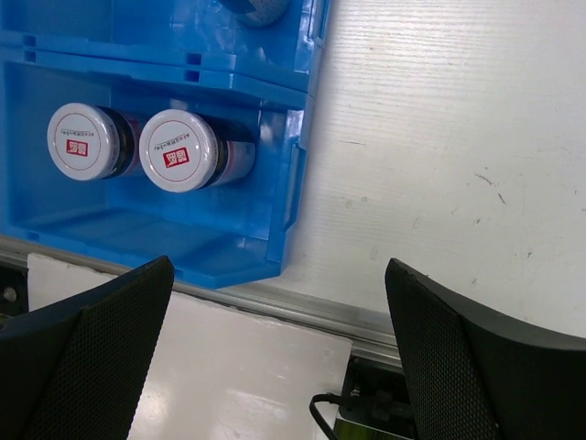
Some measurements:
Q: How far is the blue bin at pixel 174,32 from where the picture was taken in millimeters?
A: 345mm.
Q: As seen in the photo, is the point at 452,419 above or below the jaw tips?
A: Below.
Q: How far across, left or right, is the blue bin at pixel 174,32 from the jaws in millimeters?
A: Left by 111mm.
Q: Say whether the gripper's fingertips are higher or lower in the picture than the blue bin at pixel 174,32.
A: Lower.
